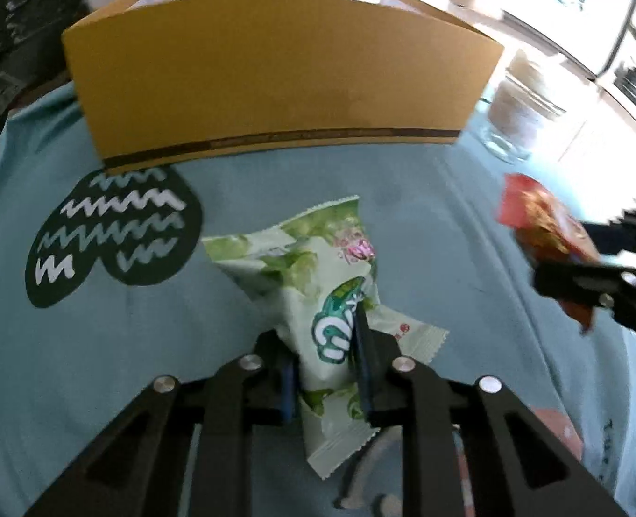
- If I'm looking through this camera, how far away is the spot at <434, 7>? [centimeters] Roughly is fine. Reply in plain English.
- The estimated depth of the spot at <434, 7> from the camera is 20 cm.
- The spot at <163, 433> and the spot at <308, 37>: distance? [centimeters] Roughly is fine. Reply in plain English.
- As the crow flies, the spot at <163, 433> to the spot at <308, 37> is 19 cm.
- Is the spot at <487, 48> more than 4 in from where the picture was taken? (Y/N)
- Y
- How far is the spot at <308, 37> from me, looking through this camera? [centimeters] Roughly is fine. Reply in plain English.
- The spot at <308, 37> lies at roughly 13 cm from the camera.
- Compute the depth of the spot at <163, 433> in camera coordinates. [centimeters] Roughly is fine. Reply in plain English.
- Looking through the camera, the spot at <163, 433> is about 5 cm away.
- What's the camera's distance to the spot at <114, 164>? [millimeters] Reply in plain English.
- The distance between the lens and the spot at <114, 164> is 165 mm.
